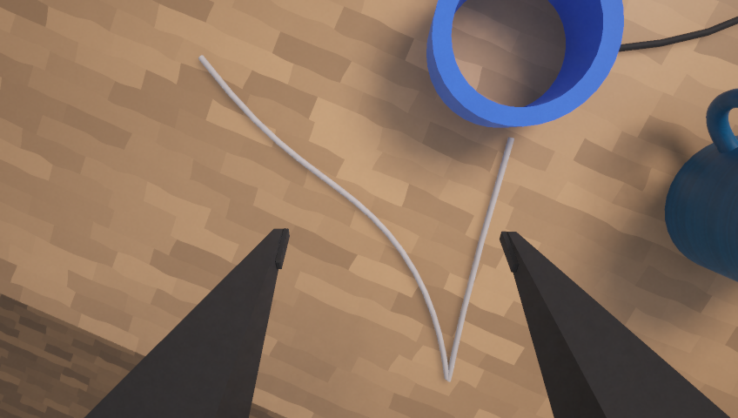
Estimate the camera's range to the spot at column 425, row 198.
A: 130.5 cm
B: 27.9 cm
C: 282.3 cm
D: 60.3 cm

B

Where along the depth axis is the spot at column 452, row 239, counting from the camera?
A: 102.1 cm
B: 53.7 cm
C: 28.2 cm
D: 194.2 cm

C

Let me know the depth of the spot at column 692, row 308.
A: 16.3 cm
B: 27.8 cm

B

Tell me the distance between the spot at column 282, row 84 and the spot at column 692, row 308.
A: 31.5 cm
B: 16.0 cm

A

Tell me the distance from the viewpoint to the spot at column 282, row 84.
A: 27.2 cm
B: 39.7 cm
C: 18.7 cm

A

What's the z-distance of the spot at column 533, row 40 from the camera?
A: 39.4 cm
B: 25.6 cm

B

Find the depth of the spot at column 551, row 64.
A: 10.8 cm
B: 16.6 cm
C: 25.7 cm
D: 7.0 cm

C

